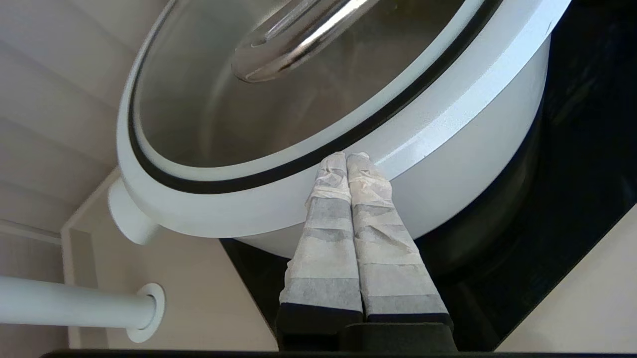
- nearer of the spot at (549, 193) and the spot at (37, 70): The spot at (549, 193)
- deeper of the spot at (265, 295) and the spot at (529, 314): The spot at (265, 295)
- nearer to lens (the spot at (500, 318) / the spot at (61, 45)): The spot at (500, 318)
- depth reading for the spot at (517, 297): 18.7 cm
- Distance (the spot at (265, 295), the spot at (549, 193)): 21.9 cm
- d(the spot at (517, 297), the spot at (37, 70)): 49.7 cm
